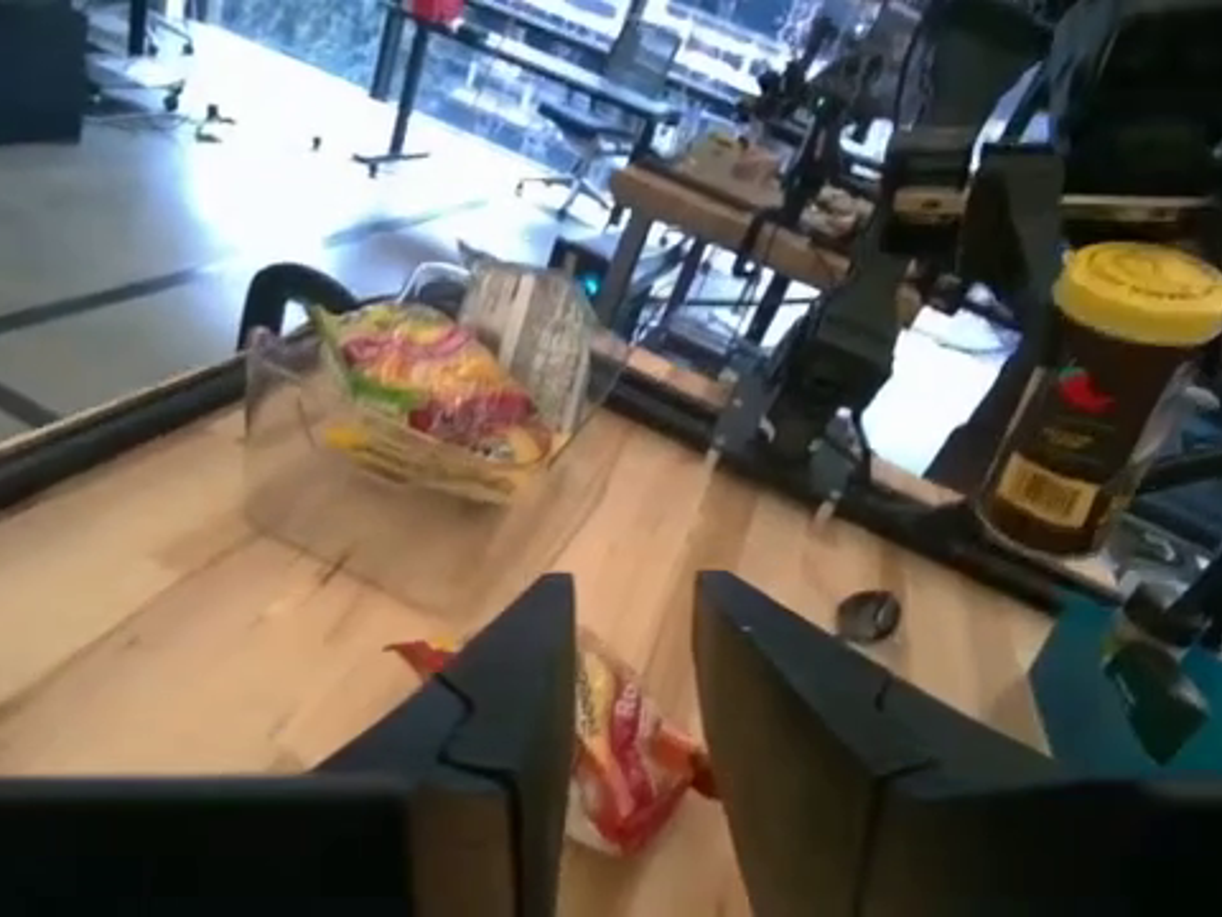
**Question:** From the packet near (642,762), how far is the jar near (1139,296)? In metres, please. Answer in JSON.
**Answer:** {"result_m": 0.257}

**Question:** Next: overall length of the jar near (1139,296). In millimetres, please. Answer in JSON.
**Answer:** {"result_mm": 116}

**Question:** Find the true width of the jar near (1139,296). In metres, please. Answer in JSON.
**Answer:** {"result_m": 0.048}

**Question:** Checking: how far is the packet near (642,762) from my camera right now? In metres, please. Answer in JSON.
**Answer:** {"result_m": 0.360}

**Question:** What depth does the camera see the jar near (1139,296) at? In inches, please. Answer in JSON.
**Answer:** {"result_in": 10.2}

